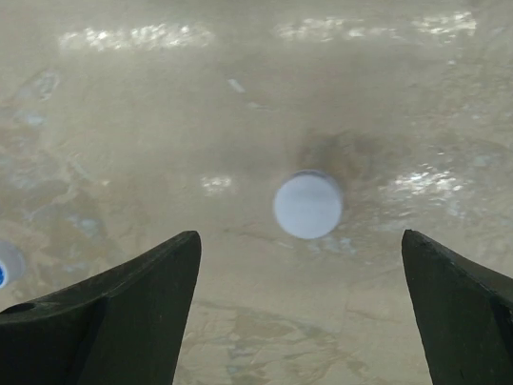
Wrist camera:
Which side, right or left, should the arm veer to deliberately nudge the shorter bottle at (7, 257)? left
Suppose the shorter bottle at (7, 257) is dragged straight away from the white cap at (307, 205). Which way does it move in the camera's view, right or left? left
